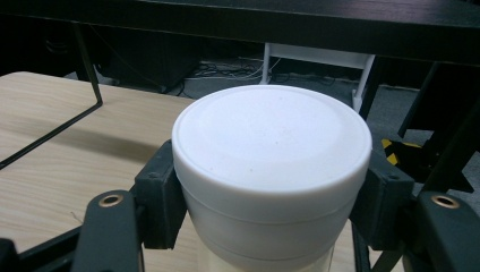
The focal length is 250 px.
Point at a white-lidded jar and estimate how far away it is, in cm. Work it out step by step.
Location: (272, 142)
Edges: (178, 177), (363, 177)
Span in pixels = 363 − 178 = 185 px
True span ≈ 5.1 cm
Depth = focal length × true span / span in pixels = 250 × 5.1 / 185 = 6.9 cm
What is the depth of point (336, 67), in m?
2.210
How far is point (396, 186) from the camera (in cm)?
7.0
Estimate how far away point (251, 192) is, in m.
0.057
